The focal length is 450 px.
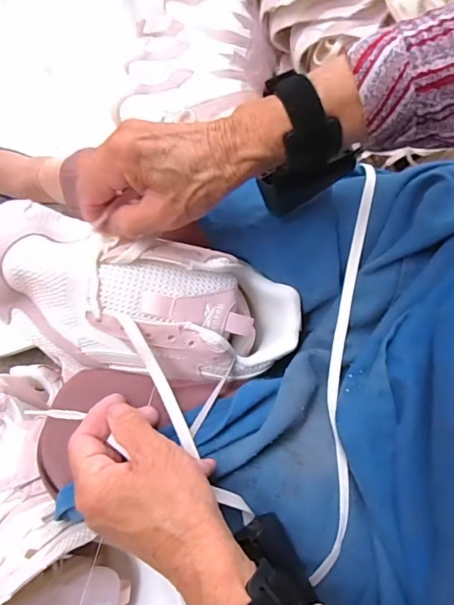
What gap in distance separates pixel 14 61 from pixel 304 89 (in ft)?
2.57

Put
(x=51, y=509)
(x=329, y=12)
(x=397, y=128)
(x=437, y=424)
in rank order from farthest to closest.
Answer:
(x=329, y=12)
(x=51, y=509)
(x=397, y=128)
(x=437, y=424)

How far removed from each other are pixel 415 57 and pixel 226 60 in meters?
0.49

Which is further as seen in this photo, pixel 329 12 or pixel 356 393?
pixel 329 12

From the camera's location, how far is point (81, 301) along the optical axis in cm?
32.5

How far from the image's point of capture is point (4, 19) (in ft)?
2.92

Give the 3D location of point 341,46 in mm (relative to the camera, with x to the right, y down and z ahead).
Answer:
(142, -314, 577)

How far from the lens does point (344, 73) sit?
0.897 feet

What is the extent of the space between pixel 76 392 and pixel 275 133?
9.03 inches

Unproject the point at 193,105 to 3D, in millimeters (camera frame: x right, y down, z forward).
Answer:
(-49, -286, 680)

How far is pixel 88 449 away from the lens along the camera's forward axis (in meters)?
0.28

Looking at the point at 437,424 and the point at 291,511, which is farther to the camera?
the point at 291,511

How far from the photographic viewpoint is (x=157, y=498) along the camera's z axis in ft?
0.80

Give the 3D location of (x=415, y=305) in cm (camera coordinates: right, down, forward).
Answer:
(14.2, 0.4, 34.1)

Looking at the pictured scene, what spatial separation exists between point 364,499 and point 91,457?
0.615ft

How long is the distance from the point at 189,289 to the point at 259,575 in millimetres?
193

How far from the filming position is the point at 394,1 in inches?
20.57

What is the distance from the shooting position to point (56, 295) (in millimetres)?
325

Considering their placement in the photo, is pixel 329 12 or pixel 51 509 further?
pixel 329 12

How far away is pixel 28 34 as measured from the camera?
88.0cm

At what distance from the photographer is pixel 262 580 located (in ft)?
0.77

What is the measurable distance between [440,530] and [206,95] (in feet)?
2.04

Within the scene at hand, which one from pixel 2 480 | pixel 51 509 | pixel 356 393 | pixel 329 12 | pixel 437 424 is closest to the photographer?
pixel 437 424
